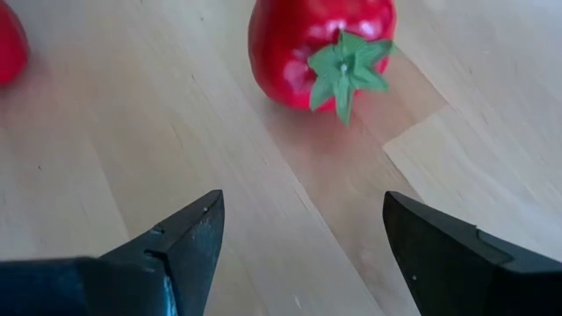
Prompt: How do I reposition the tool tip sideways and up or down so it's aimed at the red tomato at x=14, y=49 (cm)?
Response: left: 17.5, then up: 5.7

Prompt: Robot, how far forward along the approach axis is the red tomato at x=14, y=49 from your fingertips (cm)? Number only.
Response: 9.2

